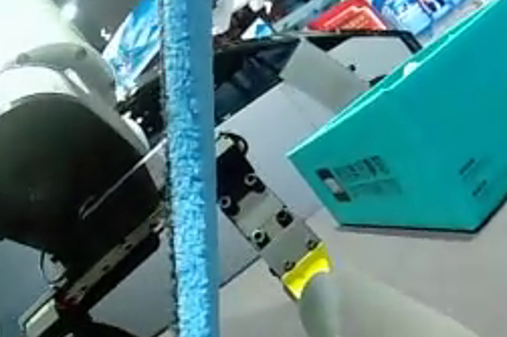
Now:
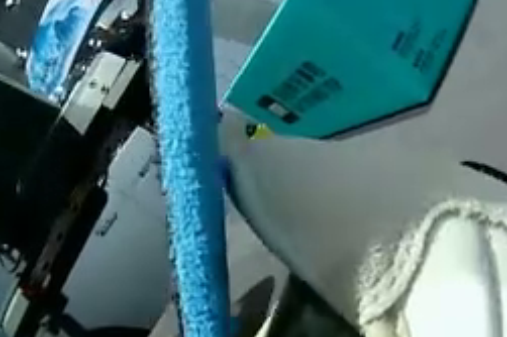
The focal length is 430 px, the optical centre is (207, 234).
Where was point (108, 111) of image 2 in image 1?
hidden
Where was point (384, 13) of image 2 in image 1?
[462, 136]
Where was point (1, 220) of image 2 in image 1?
[56, 234]
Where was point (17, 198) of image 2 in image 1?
[77, 220]
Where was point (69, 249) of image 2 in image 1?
[109, 280]
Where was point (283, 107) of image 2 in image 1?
[339, 185]
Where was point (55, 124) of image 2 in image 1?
[134, 168]
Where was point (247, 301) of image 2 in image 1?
out of view
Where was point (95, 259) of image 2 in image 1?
hidden
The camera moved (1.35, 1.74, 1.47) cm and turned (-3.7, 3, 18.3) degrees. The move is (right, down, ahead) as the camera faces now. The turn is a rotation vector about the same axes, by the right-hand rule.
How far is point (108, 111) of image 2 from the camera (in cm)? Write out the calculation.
Match in image 1: hidden, so can't triangulate
Depth ≈ 15.8 cm
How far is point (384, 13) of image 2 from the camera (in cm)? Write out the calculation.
Match in image 1: (462, 136)
Lens distortion: too large to triangulate
Depth ≈ 29.0 cm
